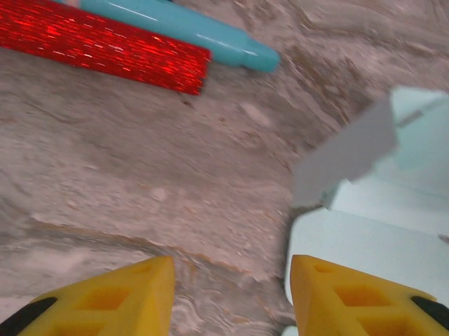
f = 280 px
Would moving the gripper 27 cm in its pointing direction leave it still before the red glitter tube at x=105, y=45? Nope.
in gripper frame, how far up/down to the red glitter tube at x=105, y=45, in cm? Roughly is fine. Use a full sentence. The up/down offset of the red glitter tube at x=105, y=45 from the tool axis, in the gripper's own frame, is 7 cm up.
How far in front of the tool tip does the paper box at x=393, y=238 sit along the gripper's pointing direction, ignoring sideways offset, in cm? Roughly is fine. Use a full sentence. In the gripper's forward direction, the gap from the tips to the paper box at x=393, y=238 measures 15 cm.
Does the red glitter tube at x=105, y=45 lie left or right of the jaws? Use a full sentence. Aligning the TCP with the red glitter tube at x=105, y=45 requires a shift to the left.
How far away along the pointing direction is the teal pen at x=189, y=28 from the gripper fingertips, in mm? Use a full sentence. Counting only the direction the gripper points, the teal pen at x=189, y=28 is ahead of the jaw tips by 180 mm.
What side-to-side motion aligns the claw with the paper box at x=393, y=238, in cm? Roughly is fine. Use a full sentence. To be in line with the paper box at x=393, y=238, the fingertips should slide 16 cm right.
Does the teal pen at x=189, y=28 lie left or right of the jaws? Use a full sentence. Compared with the jaws, the teal pen at x=189, y=28 is off to the left.
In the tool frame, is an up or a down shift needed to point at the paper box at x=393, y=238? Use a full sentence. To aim directly at the paper box at x=393, y=238, the end effector must shift, in its own frame, down.
